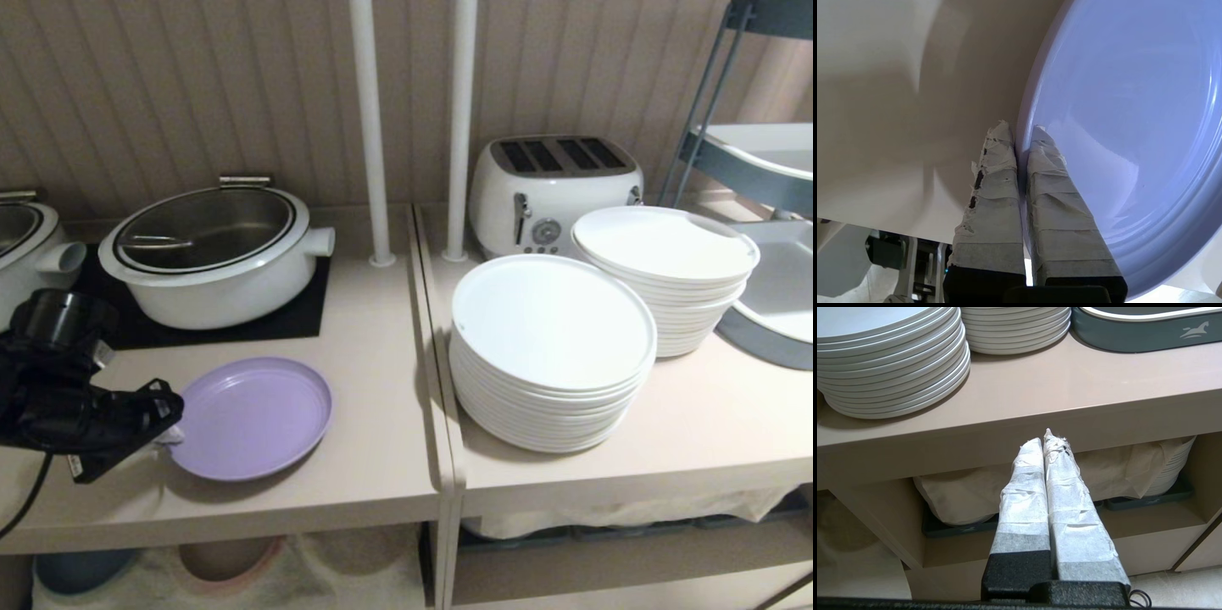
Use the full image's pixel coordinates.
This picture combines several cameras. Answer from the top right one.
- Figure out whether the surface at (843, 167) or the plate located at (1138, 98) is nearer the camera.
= surface at (843, 167)
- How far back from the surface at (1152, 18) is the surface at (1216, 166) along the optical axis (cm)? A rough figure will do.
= 6
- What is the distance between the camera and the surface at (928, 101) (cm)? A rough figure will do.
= 13
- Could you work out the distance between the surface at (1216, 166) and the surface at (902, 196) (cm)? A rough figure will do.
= 21
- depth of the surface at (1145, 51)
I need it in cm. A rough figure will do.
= 17
